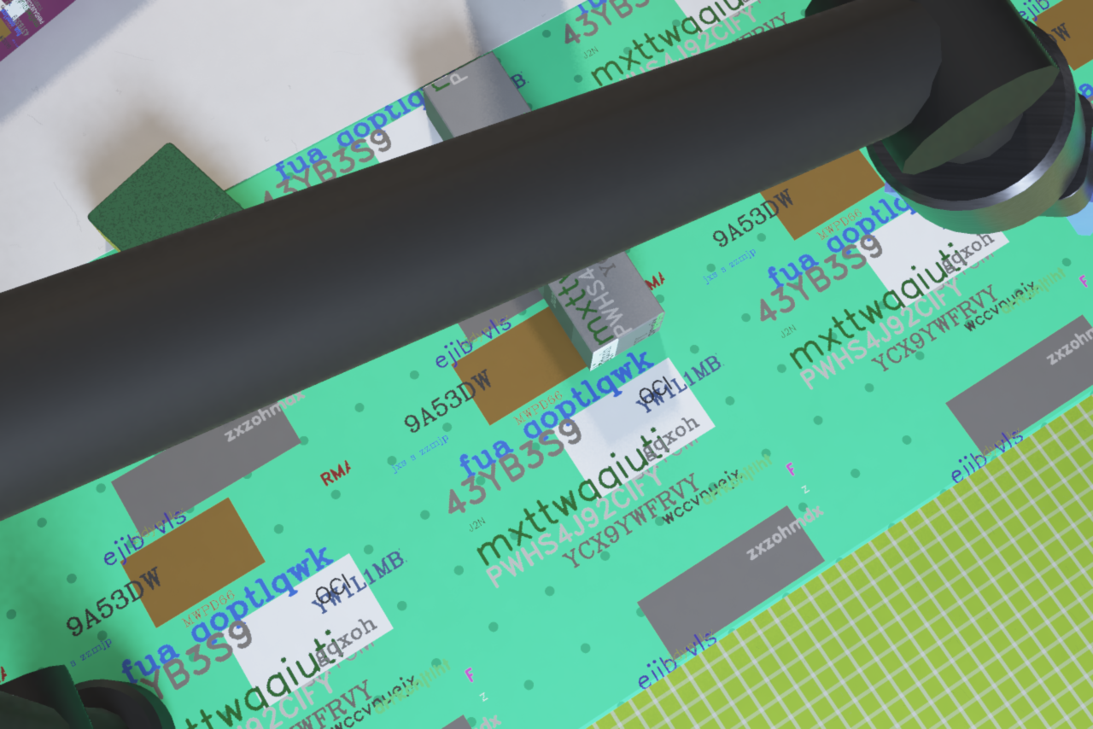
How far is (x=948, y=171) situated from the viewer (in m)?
0.470

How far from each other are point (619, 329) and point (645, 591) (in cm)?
14.7

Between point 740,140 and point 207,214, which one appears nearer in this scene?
point 740,140

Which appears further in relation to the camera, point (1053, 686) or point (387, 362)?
point (1053, 686)

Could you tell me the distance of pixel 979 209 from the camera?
0.468m

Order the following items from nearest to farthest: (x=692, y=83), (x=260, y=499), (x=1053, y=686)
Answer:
(x=692, y=83)
(x=260, y=499)
(x=1053, y=686)

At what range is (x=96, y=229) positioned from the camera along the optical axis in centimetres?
75.6

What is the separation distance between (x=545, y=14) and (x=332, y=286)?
0.590 metres

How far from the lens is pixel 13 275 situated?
77.2cm

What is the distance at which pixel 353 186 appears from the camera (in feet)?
0.945

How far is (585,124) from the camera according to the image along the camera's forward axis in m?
0.316

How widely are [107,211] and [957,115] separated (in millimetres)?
522

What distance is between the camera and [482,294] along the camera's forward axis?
301 mm

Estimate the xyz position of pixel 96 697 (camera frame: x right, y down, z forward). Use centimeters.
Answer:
(-23.2, 17.2, 67.5)

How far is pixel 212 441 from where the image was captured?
748mm

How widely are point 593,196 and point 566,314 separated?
1.401 ft

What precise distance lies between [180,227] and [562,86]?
0.247m

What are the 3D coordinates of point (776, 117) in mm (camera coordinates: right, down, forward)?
(60, -65, 344)

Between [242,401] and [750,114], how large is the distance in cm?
15.2

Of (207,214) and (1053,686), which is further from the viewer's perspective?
(1053,686)

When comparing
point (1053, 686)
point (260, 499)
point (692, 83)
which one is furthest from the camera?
point (1053, 686)

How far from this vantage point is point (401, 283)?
28.3 cm

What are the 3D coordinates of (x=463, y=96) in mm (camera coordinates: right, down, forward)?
(-49, -158, 770)
